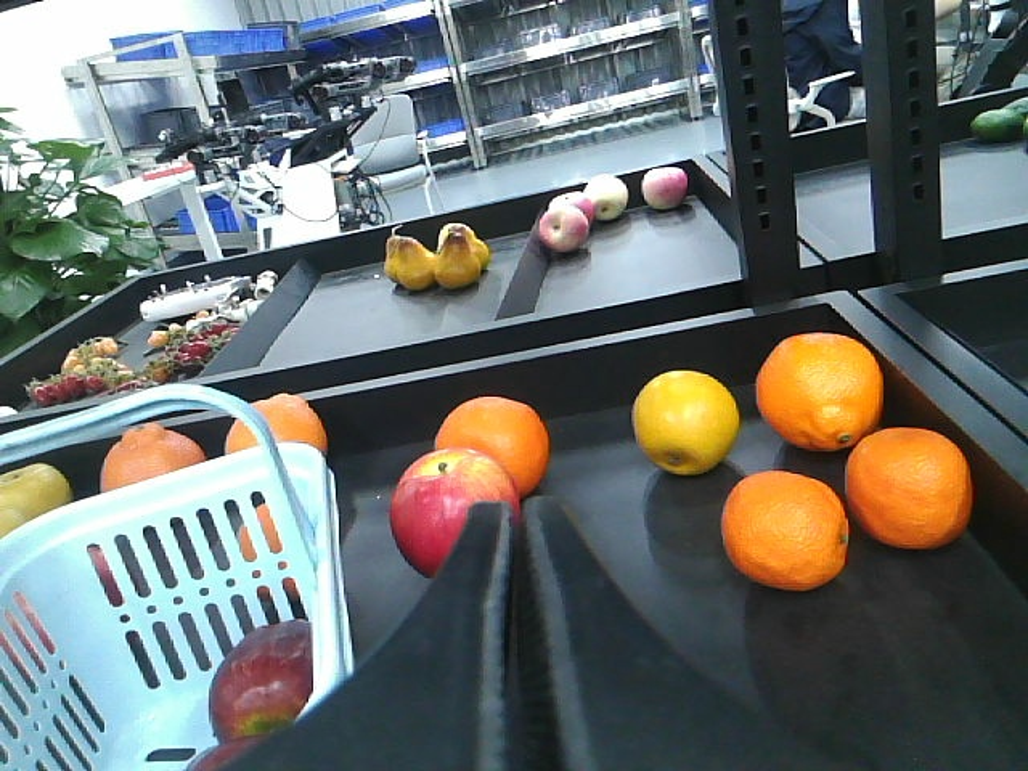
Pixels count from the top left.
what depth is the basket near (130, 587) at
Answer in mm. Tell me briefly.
Somewhere near 527 mm.

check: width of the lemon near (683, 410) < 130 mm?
yes

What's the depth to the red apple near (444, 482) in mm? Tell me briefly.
The camera is 548 mm from the red apple near (444, 482).

